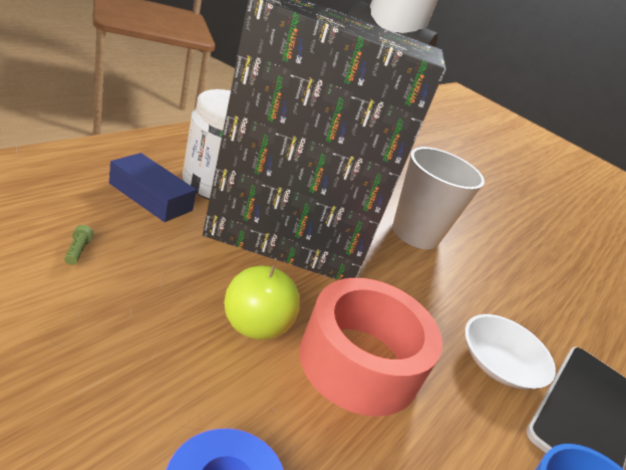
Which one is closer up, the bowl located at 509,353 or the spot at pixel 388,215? Out of the bowl located at 509,353 and the spot at pixel 388,215, closest to the camera is the bowl located at 509,353.
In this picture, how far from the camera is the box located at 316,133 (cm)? Judging by eye, the box located at 316,133 is 44.2 cm from the camera.
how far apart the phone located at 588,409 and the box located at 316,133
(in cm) From the phone located at 588,409 to the box located at 316,133 it is 34.3 cm.
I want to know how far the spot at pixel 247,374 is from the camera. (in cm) In this image, the depth of the spot at pixel 247,374 is roughly 39.5 cm.
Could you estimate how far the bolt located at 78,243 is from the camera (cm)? Relative to the camera, the bolt located at 78,243 sits at a depth of 44.3 cm.
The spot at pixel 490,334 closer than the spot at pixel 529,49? Yes.
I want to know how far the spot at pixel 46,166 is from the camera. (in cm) Seen from the camera, the spot at pixel 46,166 lies at a depth of 53.9 cm.
